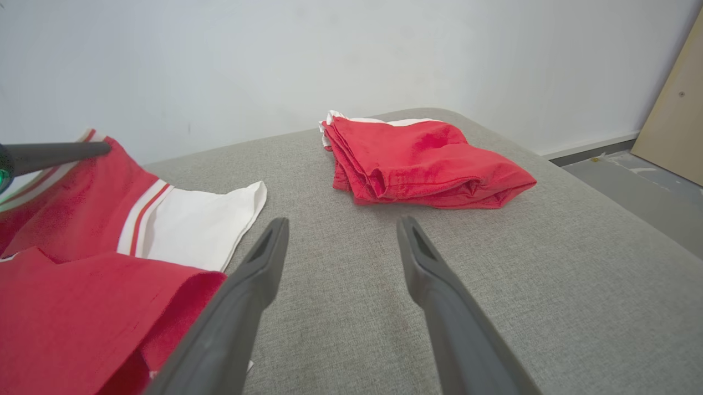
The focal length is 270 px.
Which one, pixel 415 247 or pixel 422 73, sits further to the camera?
pixel 422 73

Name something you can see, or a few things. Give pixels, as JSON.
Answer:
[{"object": "garment", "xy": [81, 285]}]

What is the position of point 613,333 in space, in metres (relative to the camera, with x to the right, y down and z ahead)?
(0.153, 0.079, 0.143)

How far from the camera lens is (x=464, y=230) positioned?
0.214m

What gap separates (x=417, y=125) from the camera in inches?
12.49

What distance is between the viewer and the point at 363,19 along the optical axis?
522 mm

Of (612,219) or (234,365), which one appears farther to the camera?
(612,219)

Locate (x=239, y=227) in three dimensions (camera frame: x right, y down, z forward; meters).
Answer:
(-0.097, 0.026, 0.233)

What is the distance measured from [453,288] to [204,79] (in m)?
0.581

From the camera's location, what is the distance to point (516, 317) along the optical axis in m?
0.155

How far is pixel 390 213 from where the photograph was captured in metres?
0.236

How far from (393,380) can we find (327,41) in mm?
557

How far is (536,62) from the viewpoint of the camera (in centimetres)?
64.0

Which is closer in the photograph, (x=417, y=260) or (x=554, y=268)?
(x=417, y=260)

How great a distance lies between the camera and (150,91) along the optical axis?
1.626 feet

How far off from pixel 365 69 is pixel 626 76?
2.441 ft

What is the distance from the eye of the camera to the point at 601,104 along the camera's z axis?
744mm

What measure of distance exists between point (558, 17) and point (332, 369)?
817 mm
